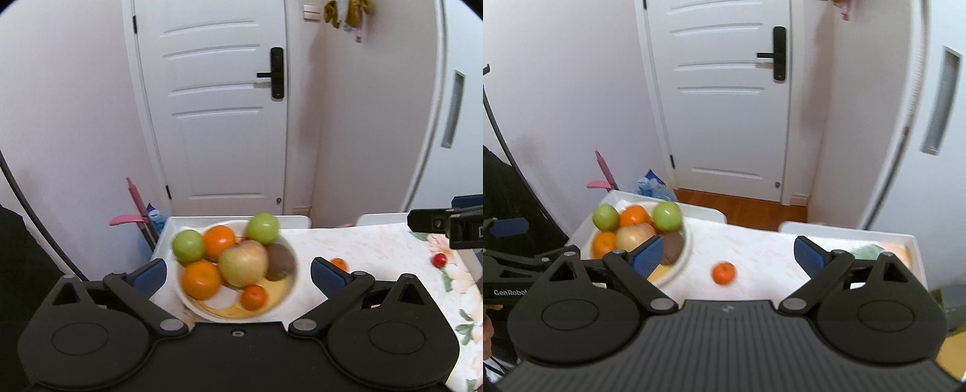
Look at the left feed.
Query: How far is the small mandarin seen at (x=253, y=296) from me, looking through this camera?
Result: Approx. 11.5 in.
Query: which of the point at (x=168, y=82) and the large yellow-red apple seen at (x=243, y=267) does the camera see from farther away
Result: The point at (x=168, y=82).
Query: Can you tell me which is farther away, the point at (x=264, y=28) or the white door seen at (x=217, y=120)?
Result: The white door seen at (x=217, y=120).
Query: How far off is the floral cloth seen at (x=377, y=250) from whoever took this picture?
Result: Approx. 14.7 in.
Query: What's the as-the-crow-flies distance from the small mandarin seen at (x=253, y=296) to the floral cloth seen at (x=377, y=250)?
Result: Approx. 10.4 in.
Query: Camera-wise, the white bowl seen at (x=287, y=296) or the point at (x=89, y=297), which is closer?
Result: The point at (x=89, y=297).
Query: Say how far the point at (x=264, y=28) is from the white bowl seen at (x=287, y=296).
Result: Approx. 44.4 in.
